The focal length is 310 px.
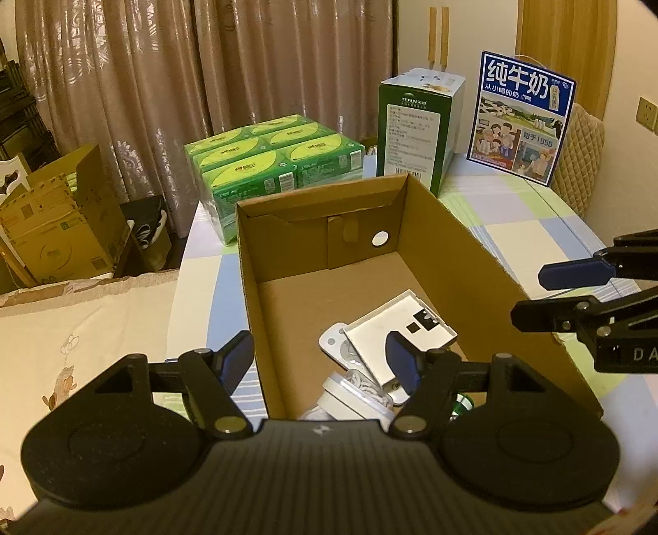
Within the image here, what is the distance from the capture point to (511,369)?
7.8cm

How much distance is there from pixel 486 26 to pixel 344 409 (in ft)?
3.100

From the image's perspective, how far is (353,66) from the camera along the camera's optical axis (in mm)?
1215

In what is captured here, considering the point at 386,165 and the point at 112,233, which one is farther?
the point at 112,233

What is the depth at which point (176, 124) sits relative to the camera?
4.132 feet

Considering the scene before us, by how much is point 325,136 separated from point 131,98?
121.5 cm

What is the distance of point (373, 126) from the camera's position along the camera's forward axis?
1488mm

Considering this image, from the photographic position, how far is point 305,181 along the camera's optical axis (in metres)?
0.467

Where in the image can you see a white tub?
[357, 397]

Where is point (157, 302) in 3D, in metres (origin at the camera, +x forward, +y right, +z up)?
(0.730, -0.437, -0.110)

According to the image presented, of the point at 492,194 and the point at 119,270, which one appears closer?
the point at 492,194

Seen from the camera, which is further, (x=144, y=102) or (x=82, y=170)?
(x=144, y=102)

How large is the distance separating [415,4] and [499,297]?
121.8cm

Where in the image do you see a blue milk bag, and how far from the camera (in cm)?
[522, 115], 52.4 cm

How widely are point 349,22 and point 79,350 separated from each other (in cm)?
158.0

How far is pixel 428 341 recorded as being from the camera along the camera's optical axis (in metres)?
0.274

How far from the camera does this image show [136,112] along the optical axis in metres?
1.168

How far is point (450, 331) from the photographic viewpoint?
275mm

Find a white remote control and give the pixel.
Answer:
(335, 344)

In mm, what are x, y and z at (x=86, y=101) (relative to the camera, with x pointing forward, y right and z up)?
(1014, -1149, 781)
